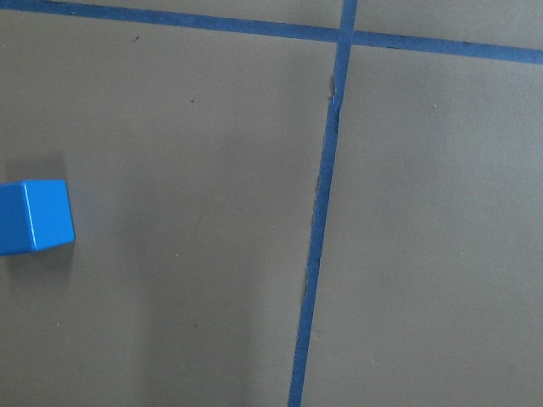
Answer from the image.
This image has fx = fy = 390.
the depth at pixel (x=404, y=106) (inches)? Depth: 11.6in.
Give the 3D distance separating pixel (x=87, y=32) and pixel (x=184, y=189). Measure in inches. Best guess: 5.7in.
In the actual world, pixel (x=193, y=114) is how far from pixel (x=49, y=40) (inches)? Roughly 5.1in in a straight line.
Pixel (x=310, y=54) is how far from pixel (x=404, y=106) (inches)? They're about 3.2in apart.
